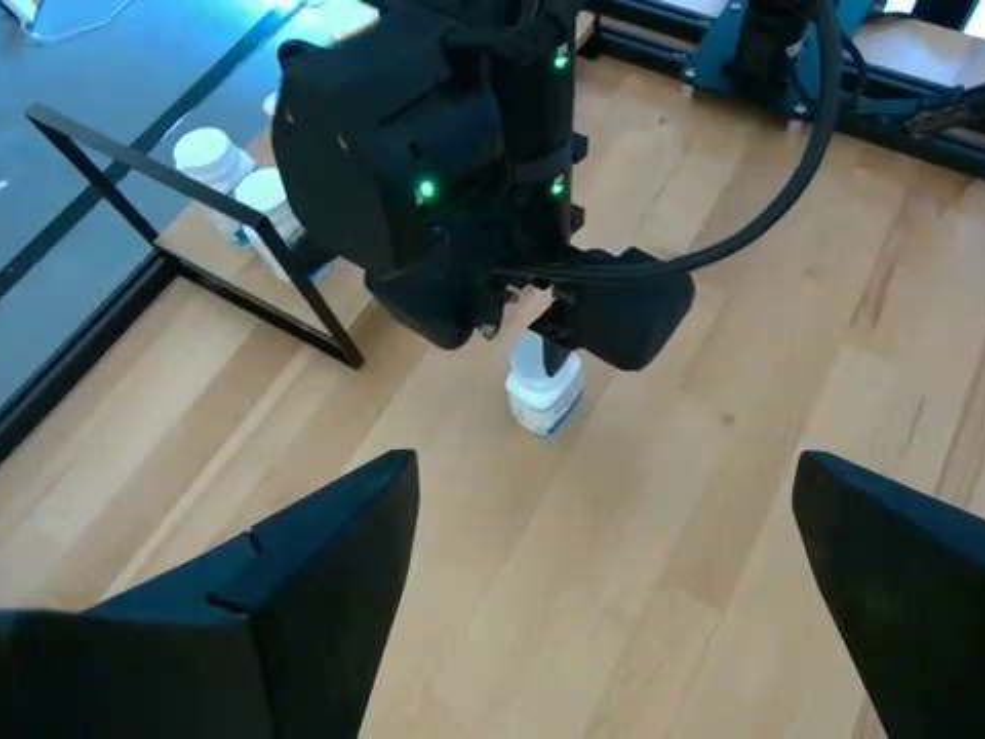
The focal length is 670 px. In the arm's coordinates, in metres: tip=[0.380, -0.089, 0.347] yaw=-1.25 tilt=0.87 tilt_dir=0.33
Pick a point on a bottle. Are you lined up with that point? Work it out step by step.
Bottle: pixel (546, 395)
Spot straight below the gripper: (565, 687)
Offset right in the image ≈ -0.011 m
Offset up in the image ≈ 0.168 m
Image right, in the arm's axes = (cos(yaw), sin(yaw)) = (cos(-1.25), sin(-1.25)) = (0.315, -0.949)
Image up, in the arm's axes = (-sin(yaw), cos(yaw)) = (0.949, 0.315)
Move = offset right × image right + offset up × image up = -0.011 × (0.315, -0.949) + 0.168 × (0.949, 0.315) = (0.156, 0.063) m
Goal = tip + move = (0.380, -0.089) + (0.156, 0.063) = (0.536, -0.026) m
Length of the move = √(0.156² + 0.063²) = 0.168 m
Lined up (within 0.02 m)? 0.168 ≥ 0.02, so no
